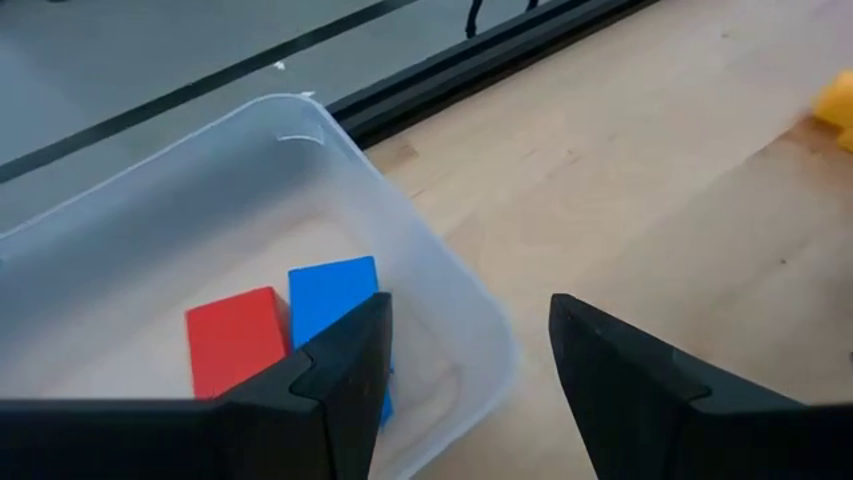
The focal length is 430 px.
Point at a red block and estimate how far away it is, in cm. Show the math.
Pixel: (237, 328)
Opposite edges: (190, 356), (288, 326)
Size in pixels = sqrt((288 - 190)**2 + (356 - 326)**2) = 102 px
Real size ~ 3.2 cm
Depth = focal length * real size / size in pixels = 430 * 3.2 / 102 = 13.5 cm
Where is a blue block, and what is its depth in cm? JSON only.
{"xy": [329, 286], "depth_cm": 15.3}
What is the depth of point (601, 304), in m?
0.18
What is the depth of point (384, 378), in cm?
9.5
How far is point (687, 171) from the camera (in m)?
0.21
